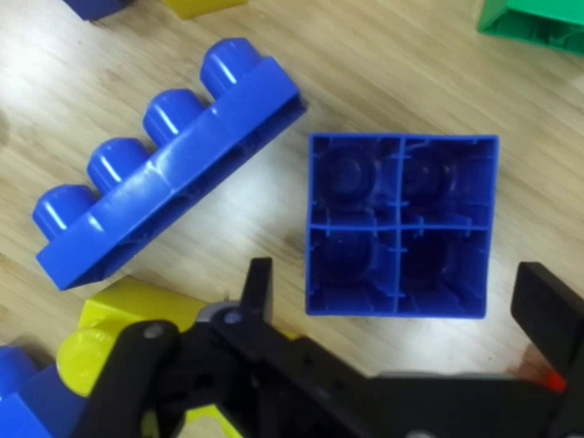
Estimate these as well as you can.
Operator: Tell me the distance from the viewpoint to the spot at pixel (97,27).
Robot: 20.8 centimetres.
Operator: The spot at pixel (80,348) is it farther from camera than the spot at pixel (190,41)?
Robot: No.
Operator: I'm trying to figure out how much farther back the spot at pixel (253,108) is than the spot at pixel (397,202). Any idea?
Robot: 2.8 centimetres.
Operator: So how far away from us is the spot at pixel (392,193) in this picture?
Robot: 15.5 centimetres.
